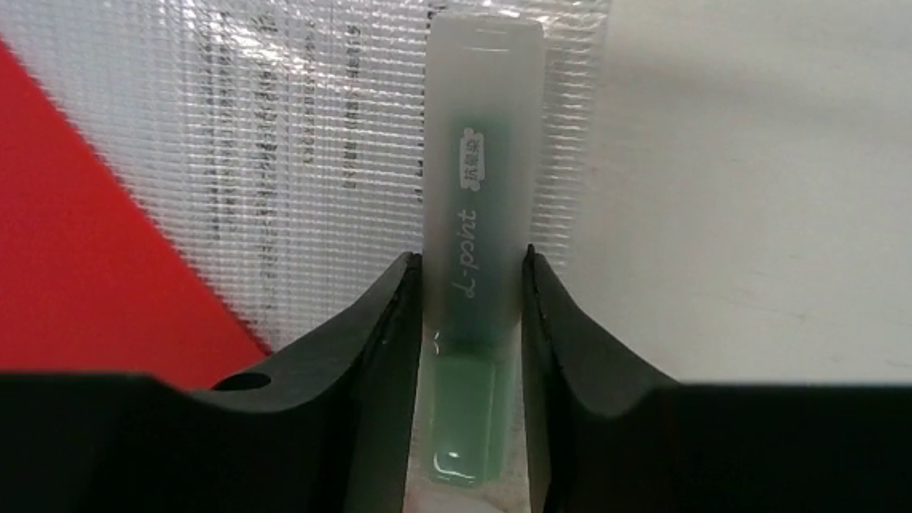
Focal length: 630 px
**Question:** Width of the green marker greater than 0.9 cm? Answer yes or no.
**Answer:** Yes

**Question:** Say the depth of the green marker. I need it in cm.
**Answer:** It's 12.2 cm away.

